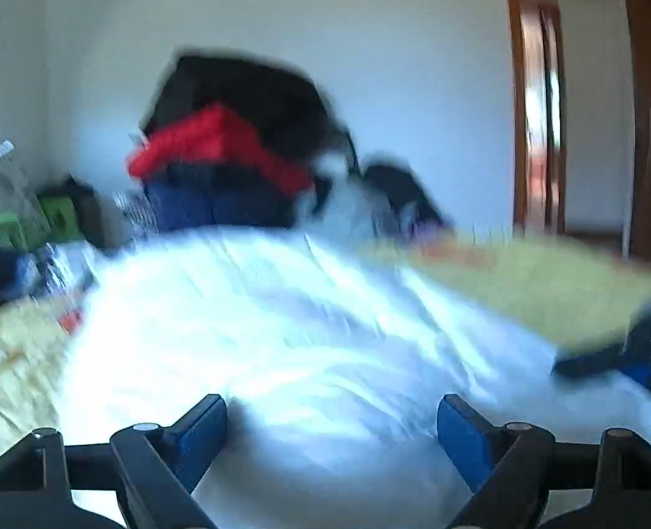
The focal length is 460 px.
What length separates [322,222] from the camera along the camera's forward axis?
178.4 centimetres

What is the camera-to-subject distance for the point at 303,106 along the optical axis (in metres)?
1.832

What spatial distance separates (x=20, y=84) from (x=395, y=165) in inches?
86.13

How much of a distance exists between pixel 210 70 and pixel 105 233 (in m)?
1.243

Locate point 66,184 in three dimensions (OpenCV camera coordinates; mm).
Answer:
(-1462, -471, 2302)

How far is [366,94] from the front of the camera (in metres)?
2.064

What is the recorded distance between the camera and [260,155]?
5.305ft

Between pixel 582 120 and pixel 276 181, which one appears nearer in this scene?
pixel 276 181

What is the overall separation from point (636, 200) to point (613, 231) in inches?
27.27

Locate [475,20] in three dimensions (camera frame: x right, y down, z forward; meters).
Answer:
(0.709, -1.179, 1.921)

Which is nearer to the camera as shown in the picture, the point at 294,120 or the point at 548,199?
the point at 294,120

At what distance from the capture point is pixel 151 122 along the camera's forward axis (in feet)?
5.909

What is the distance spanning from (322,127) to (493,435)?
1.905 meters

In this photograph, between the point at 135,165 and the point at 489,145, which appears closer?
the point at 135,165

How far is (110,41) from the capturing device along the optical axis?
2.186 meters

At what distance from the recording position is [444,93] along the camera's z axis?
2.025 metres

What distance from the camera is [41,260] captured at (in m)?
0.755
